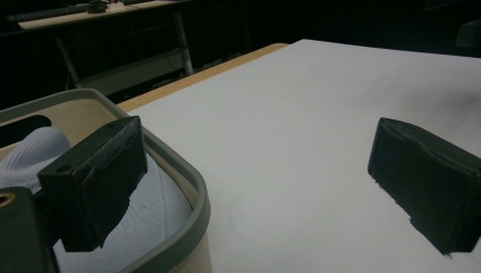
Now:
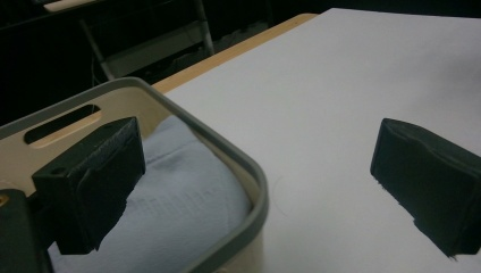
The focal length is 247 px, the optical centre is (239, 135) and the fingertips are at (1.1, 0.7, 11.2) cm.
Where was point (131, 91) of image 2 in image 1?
[86, 103]
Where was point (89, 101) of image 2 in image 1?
[37, 112]
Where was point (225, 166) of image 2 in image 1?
[168, 178]
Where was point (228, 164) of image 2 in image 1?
[172, 176]
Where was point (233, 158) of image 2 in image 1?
[177, 169]
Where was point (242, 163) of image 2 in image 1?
[184, 173]
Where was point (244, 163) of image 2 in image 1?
[187, 173]
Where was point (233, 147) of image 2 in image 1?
[178, 157]
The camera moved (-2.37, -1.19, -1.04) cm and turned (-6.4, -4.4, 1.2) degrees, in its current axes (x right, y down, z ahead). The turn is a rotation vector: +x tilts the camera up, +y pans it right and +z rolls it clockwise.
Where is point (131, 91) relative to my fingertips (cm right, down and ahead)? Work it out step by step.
Same point in image 1: (86, 103)
Lens distortion: small
Corrected for the turn = (86, 103) rotated by (6.4, 4.4, -1.2) degrees = (108, 79)
Parallax in x = 108 - 131 = -23 px
Pixels from centre = 108 - 239 = -131 px
Depth = (focal length · move right - pixels from centre · move ahead) / parallax = (247 · (-2.37) - (-131) · (-1.04)) / (-23) = (-585.39 - 136.24) / (-23) = -721.63 / (-23) = 31.4 cm
Right of the camera ≈ -13.8 cm
Down from the camera ≈ -5.7 cm
Offset = (right, down, depth) - fingertips = (-13.8, -5.7, 31.4) - (1.1, 0.7, 11.2) = (-14.9, -6.4, 20.2) cm
Between the fingers? no
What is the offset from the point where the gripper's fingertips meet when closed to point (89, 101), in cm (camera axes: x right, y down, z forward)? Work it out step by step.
Same point in image 1: (37, 112)
Lens distortion: small
Corrected for the turn = (37, 112) rotated by (6.4, 4.4, -1.2) degrees = (63, 90)
Parallax in x = 63 - 89 = -26 px
Pixels from centre = 63 - 239 = -176 px
Depth = (focal length · move right - pixels from centre · move ahead) / parallax = (247 · (-2.37) - (-176) · (-1.04)) / (-26) = (-585.39 - 183.04) / (-26) = -768.43 / (-26) = 29.6 cm
Right of the camera ≈ -18.2 cm
Down from the camera ≈ -4.1 cm
Offset = (right, down, depth) - fingertips = (-18.2, -4.1, 29.6) - (1.1, 0.7, 11.2) = (-19.3, -4.8, 18.4) cm
Between the fingers? no
